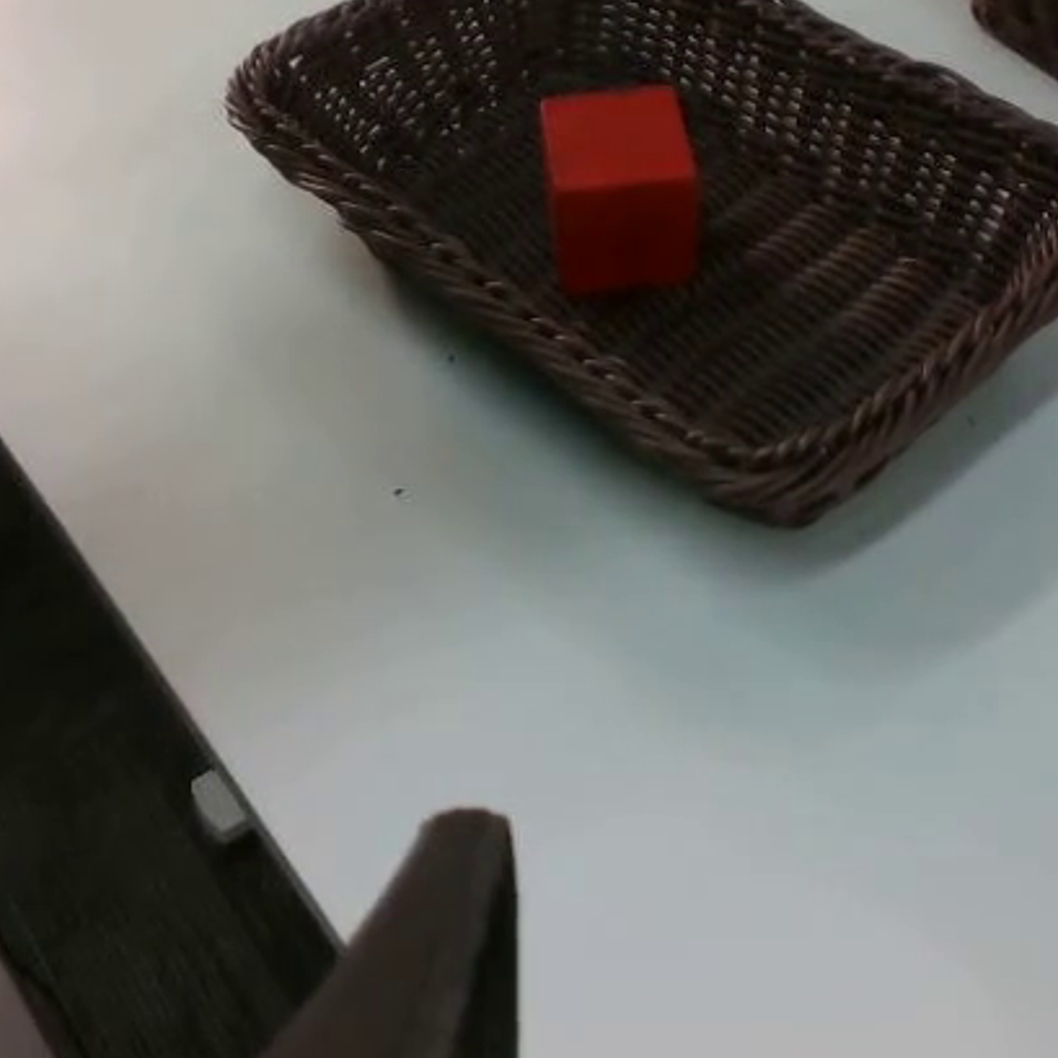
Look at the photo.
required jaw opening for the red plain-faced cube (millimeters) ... 49
